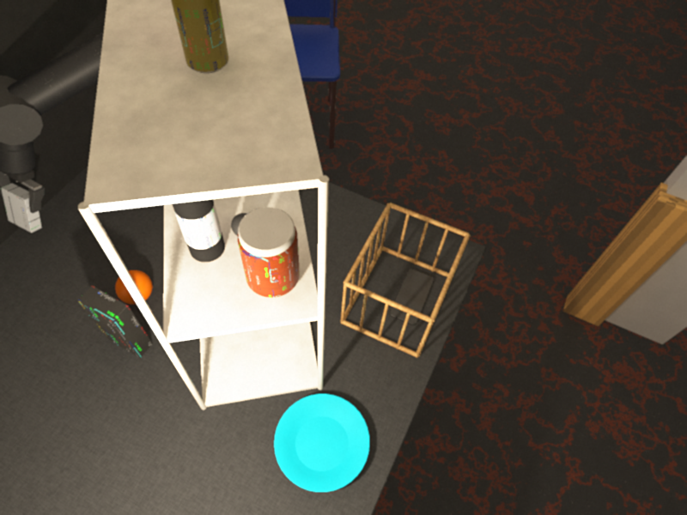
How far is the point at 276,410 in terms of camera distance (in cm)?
104.8

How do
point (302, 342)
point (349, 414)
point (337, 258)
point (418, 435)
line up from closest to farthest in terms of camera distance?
point (349, 414), point (302, 342), point (337, 258), point (418, 435)

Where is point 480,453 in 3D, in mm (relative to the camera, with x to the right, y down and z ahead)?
(509, 729, 1888)

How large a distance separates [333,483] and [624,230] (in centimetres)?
145.4

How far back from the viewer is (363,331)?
1.15 m

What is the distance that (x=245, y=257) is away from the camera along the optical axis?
741mm

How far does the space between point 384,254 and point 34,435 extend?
0.84m

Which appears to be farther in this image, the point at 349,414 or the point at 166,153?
the point at 349,414

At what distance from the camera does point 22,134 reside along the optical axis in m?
1.01

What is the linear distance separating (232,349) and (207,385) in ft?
0.30

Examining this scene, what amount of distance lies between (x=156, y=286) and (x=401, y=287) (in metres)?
0.58

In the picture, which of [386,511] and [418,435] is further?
[418,435]

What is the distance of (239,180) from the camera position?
0.54 m

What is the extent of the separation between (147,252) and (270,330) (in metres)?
0.38

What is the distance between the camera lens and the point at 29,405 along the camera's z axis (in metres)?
1.03

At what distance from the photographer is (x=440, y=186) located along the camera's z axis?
261.8cm

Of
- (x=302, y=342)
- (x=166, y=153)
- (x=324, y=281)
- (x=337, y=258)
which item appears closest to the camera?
(x=166, y=153)

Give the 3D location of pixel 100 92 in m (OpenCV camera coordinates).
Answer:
(-0.288, -0.196, 0.603)

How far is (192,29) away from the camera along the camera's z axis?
0.58 meters

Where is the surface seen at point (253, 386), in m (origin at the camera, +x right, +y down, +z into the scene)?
(-0.188, 0.270, 1.063)

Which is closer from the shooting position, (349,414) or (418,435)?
(349,414)

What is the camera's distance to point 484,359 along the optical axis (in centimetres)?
209.8

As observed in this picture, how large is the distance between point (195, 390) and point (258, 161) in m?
0.57
